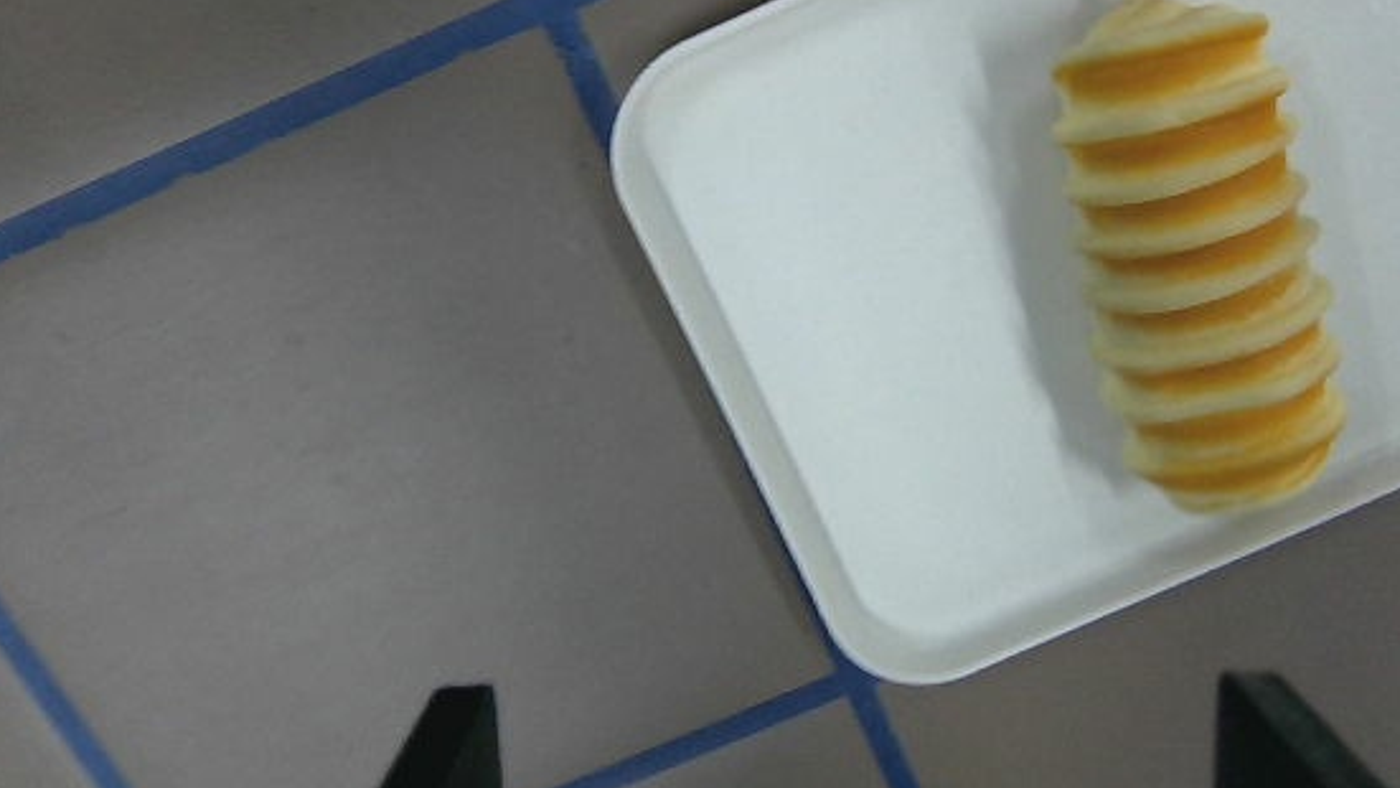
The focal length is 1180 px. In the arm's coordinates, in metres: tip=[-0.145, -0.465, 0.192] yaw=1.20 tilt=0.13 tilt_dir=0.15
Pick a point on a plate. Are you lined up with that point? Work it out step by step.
Plate: pixel (839, 163)
Going straight down, the gripper lands at: (757, 320)
Error right in the image ~ 0.026 m
Error up in the image ~ 0.047 m
Image right, in the arm's axes = (cos(yaw), sin(yaw)) = (cos(1.20), sin(1.20)) = (0.362, 0.932)
Image up, in the arm's axes = (-sin(yaw), cos(yaw)) = (-0.932, 0.362)
Move = error right * image right + error up * image up = 0.026 * (0.362, 0.932) + 0.047 * (-0.932, 0.362) = (-0.034, 0.041) m
Target = tip + move = (-0.145, -0.465) + (-0.034, 0.041) = (-0.179, -0.424) m
Distance to move = sqrt((-0.034)**2 + 0.041**2) = 0.053 m
Lined up (within 0.02 m)? 0.053 >= 0.02, so no
